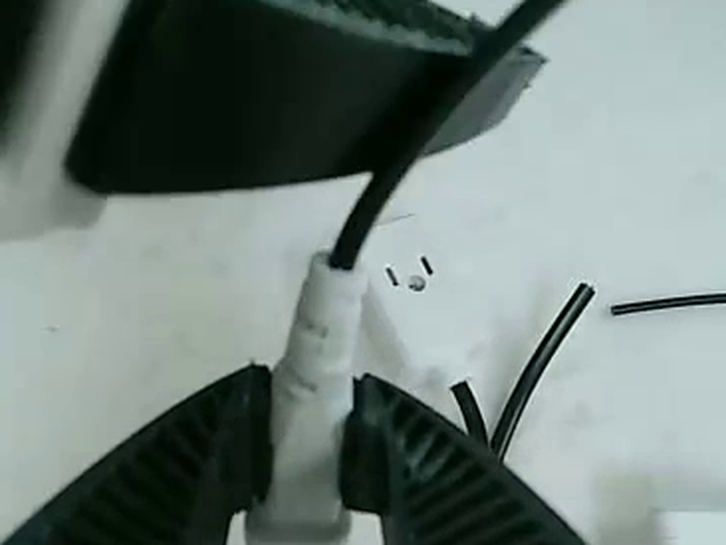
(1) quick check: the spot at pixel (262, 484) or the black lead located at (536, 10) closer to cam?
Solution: The black lead located at (536, 10)
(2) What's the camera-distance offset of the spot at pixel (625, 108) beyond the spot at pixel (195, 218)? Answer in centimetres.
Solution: Approx. 5.4 cm
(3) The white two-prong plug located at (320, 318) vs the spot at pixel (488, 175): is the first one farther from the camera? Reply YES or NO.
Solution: NO
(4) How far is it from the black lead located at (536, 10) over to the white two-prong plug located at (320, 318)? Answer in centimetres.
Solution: Approx. 4.7 cm
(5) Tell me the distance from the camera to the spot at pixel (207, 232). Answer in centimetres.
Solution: Approx. 29.4 cm
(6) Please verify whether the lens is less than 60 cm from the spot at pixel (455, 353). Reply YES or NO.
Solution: YES
